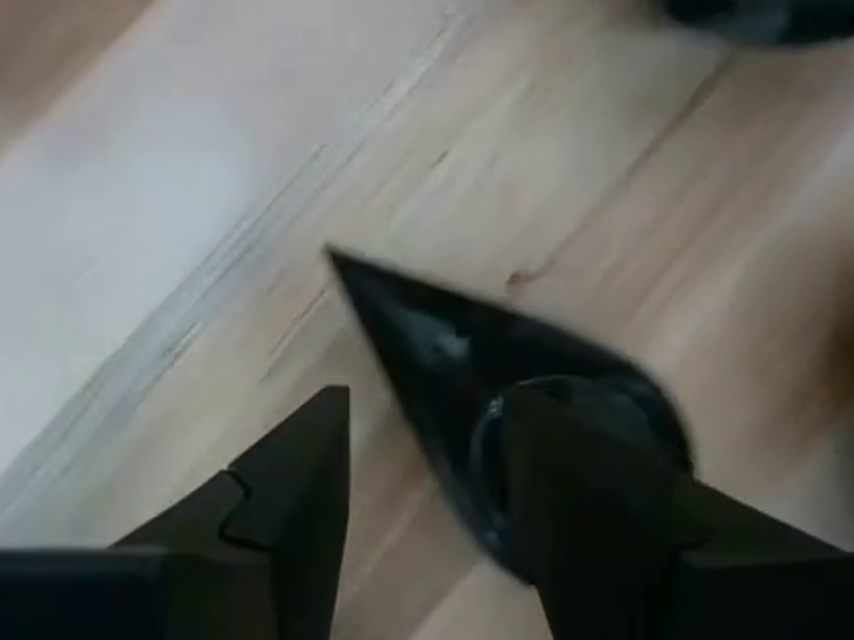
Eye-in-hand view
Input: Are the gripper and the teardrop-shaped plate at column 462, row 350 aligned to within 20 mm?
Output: yes
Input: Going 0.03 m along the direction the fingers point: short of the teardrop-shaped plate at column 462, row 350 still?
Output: no
